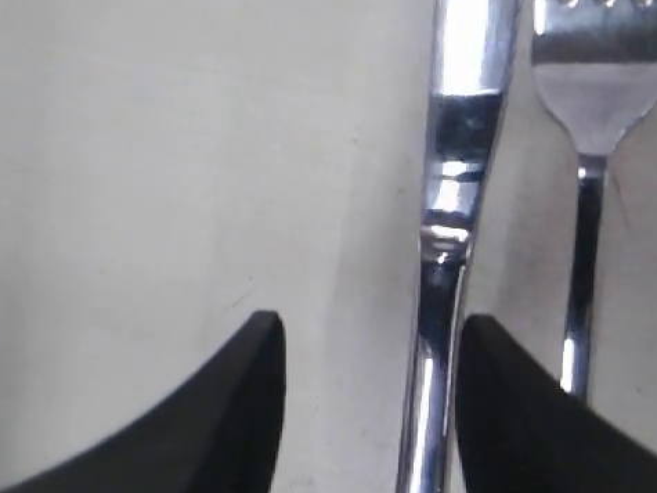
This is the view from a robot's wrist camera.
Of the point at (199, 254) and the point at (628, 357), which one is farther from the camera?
the point at (199, 254)
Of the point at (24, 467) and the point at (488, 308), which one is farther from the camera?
the point at (24, 467)
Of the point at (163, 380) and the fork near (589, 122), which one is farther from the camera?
the point at (163, 380)
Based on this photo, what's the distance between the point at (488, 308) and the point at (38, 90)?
4.8 inches
